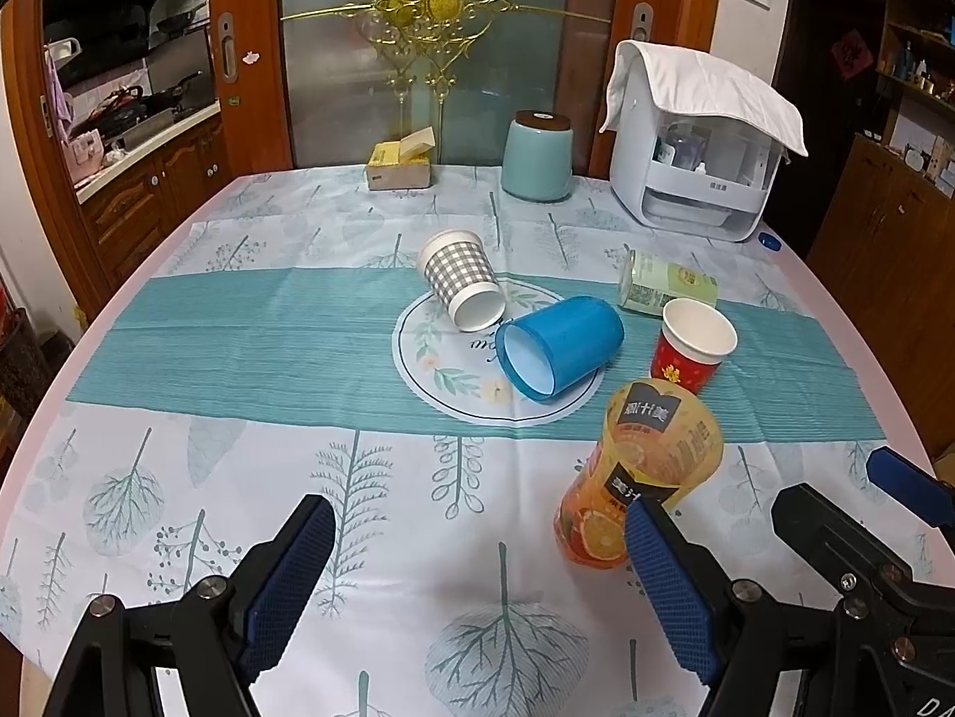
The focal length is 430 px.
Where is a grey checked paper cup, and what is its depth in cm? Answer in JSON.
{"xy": [462, 278], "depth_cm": 37.5}
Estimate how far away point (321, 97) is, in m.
0.629
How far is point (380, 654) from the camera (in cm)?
21.7
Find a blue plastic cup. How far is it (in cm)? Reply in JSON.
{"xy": [561, 346], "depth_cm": 32.3}
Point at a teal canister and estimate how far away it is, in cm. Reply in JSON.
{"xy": [536, 154], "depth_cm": 56.0}
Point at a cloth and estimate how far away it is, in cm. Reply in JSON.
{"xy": [703, 89], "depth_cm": 40.6}
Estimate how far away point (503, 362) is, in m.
0.371
